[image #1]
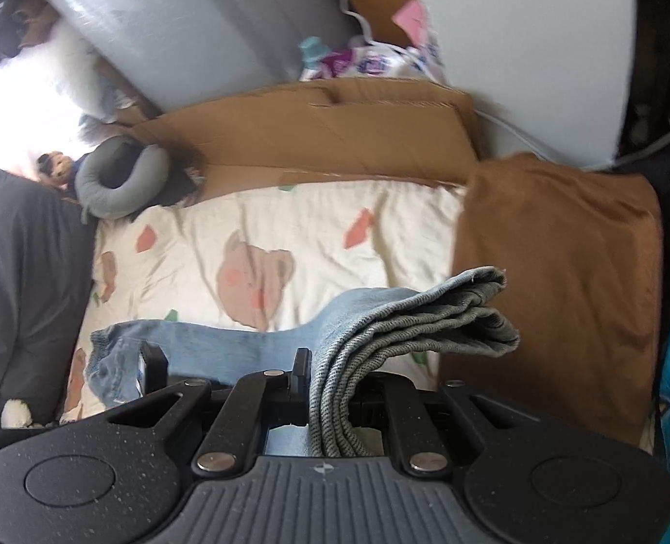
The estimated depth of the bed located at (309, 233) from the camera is 26 inches.
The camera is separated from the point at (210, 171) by 36 inches.
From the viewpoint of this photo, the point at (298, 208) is 27 inches away.
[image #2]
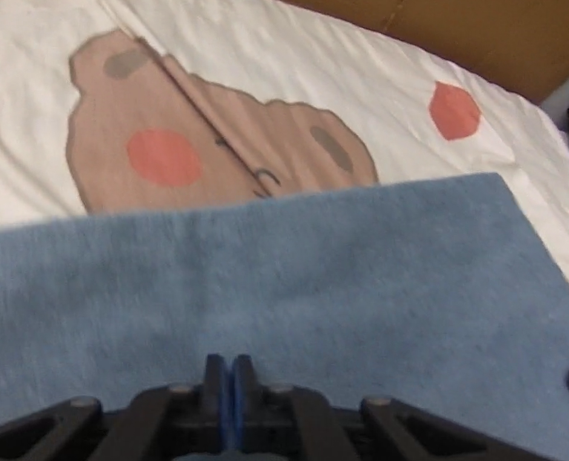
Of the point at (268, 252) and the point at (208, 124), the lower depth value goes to the point at (268, 252).
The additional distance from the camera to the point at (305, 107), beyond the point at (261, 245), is 4 inches.
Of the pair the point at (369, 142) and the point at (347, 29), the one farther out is the point at (347, 29).
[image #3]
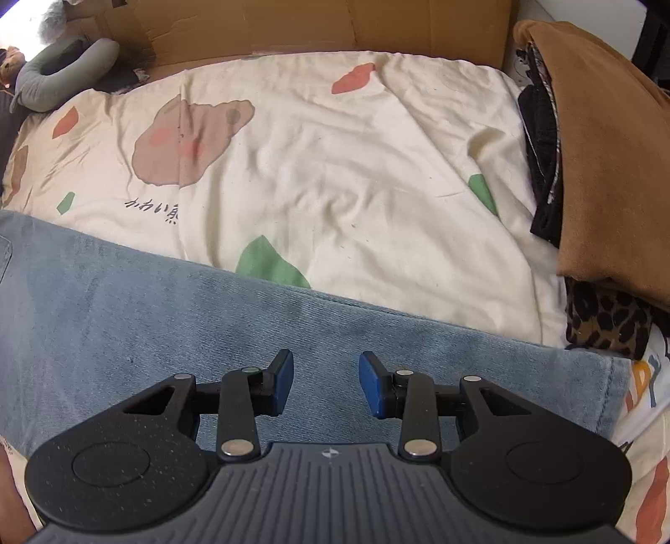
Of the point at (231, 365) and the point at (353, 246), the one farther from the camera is the point at (353, 246).
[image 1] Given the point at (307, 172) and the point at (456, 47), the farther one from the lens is the point at (307, 172).
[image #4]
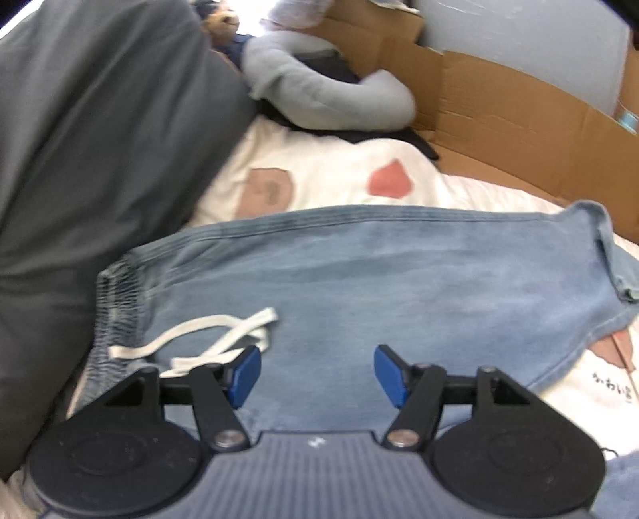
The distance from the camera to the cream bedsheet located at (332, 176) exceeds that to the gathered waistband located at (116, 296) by 4 inches.
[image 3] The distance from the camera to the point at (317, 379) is 7 inches.
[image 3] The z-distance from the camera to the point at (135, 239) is 11 inches.
